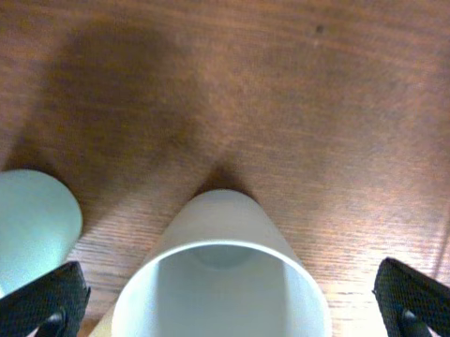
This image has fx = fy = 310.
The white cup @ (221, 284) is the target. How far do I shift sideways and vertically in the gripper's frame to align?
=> left 0.6 cm, then down 6.2 cm
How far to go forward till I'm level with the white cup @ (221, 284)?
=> 5.5 cm
